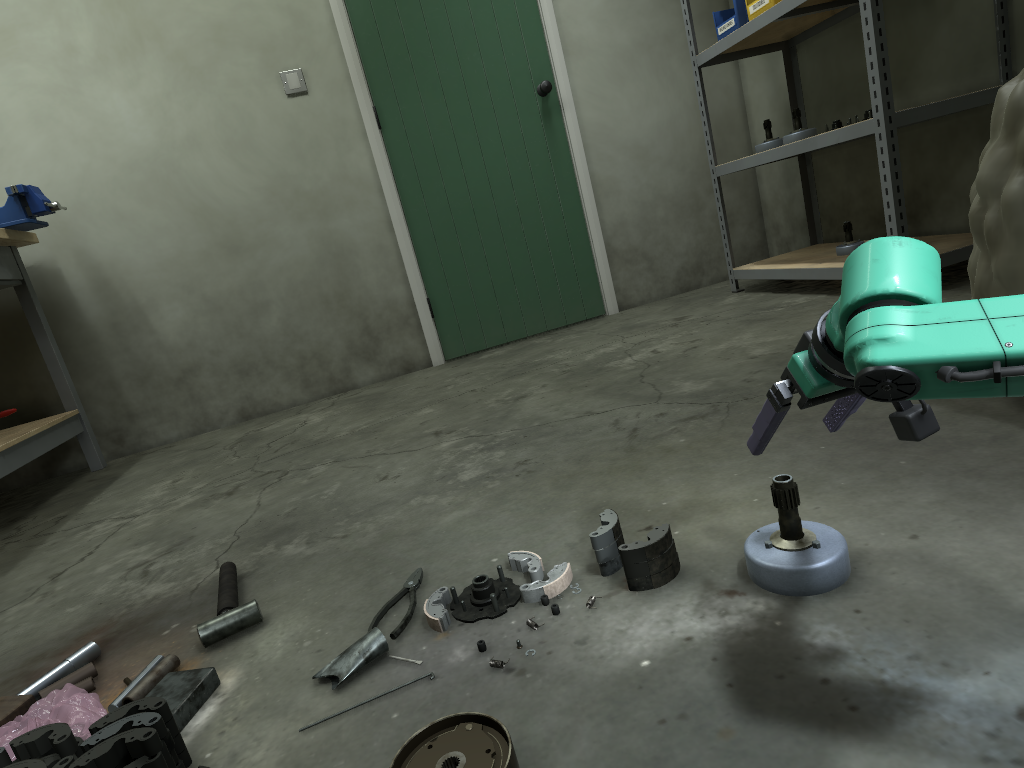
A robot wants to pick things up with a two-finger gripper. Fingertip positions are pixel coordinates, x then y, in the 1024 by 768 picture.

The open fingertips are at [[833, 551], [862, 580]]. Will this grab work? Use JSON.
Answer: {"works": false, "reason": "slips"}

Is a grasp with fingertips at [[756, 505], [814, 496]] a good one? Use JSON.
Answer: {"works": true}

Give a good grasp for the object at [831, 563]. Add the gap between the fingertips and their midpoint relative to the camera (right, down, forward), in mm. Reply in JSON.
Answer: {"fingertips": [[763, 505], [809, 502]], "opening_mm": 50, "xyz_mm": [316, 138, 742]}

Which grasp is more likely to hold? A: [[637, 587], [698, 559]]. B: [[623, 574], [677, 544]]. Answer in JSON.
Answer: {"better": "B", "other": "misses"}

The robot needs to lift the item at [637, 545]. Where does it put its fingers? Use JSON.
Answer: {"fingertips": [[621, 574], [681, 548]]}

